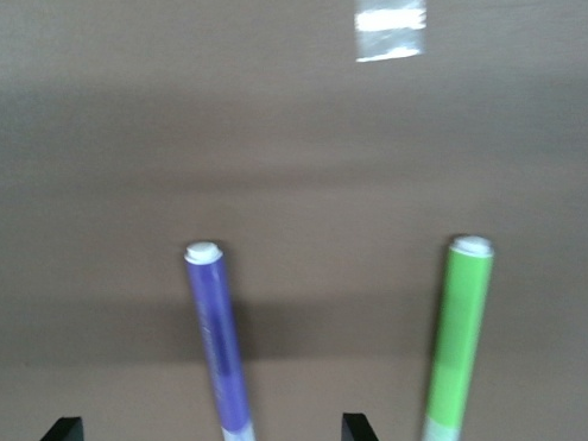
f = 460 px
> To slide the blue-purple pen located at column 204, row 256 away from the green pen located at column 470, row 252, which way do I push it, right or left, from the camera's view? Format: JSON
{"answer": "left"}
> Dragging the blue-purple pen located at column 204, row 256 to the left in the image: toward the centre or away from the centre? Format: JSON
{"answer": "away from the centre"}
> Suppose a hand presses on the camera-view left side of the green pen located at column 470, row 252 and shoves it sideways; will the green pen located at column 470, row 252 go away from the gripper or toward the gripper? Format: JSON
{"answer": "away from the gripper"}
